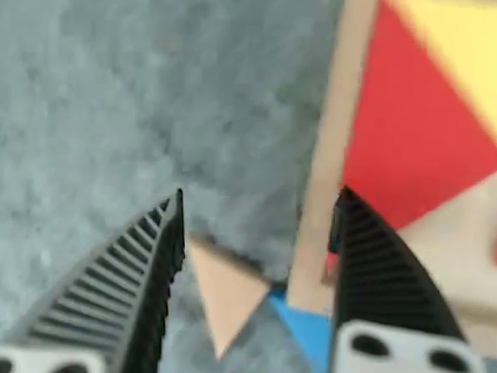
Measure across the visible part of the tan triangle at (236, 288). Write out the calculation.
True span ≈ 2.3 cm
Edge pixels: (202, 298), (265, 281)
Span in the image = √((265 - 202)² + (298 - 281)²) = 65 px
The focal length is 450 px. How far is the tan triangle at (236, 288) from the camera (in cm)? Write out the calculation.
Depth = focal length × true span / span in the image = 450 × 2.3 / 65 = 15.9 cm
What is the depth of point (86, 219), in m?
0.17
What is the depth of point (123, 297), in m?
0.09
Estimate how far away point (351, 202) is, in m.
0.12
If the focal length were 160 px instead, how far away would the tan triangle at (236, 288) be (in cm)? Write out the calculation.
Depth = focal length × true span / span in the image = 160 × 2.3 / 65 = 5.7 cm
